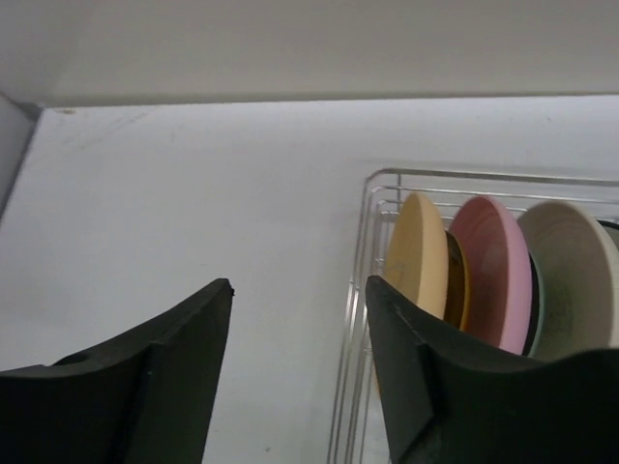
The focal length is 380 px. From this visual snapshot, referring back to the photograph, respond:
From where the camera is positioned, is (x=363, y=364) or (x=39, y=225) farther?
(x=39, y=225)

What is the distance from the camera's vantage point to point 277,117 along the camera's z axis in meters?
0.600

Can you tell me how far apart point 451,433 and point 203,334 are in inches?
2.84

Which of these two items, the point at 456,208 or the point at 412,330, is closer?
the point at 412,330

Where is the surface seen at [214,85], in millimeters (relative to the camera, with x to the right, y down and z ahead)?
(-154, -236, 601)

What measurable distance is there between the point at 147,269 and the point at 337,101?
1.250ft

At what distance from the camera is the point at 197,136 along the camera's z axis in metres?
0.619

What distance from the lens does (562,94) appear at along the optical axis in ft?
1.684

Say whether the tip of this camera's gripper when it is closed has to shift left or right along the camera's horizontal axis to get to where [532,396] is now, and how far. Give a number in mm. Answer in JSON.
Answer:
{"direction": "right", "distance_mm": 30}

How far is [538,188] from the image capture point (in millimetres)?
483

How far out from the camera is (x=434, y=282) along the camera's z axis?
0.281 metres

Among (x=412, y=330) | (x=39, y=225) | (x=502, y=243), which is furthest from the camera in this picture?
(x=39, y=225)

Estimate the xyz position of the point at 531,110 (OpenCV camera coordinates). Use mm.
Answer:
(302, -171, 520)

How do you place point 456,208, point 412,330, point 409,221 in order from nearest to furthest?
point 412,330, point 409,221, point 456,208

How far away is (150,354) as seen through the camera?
0.256ft

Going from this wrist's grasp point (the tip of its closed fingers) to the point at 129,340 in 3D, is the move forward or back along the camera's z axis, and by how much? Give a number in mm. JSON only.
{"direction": "back", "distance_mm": 62}

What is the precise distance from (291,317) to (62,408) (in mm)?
449

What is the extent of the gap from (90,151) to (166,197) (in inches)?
7.54

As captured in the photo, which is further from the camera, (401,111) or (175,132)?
(175,132)

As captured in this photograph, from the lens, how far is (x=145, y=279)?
0.553m

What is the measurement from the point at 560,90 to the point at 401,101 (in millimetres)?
208

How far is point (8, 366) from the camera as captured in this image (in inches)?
21.74

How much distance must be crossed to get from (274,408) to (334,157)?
0.346m

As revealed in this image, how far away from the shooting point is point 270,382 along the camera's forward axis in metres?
0.472

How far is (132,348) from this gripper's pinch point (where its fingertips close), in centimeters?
7.6

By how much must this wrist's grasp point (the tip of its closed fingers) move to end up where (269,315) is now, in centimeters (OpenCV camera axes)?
(-5.0, 8.6, 35.1)

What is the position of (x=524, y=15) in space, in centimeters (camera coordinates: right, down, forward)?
(23.4, -24.1, 41.5)
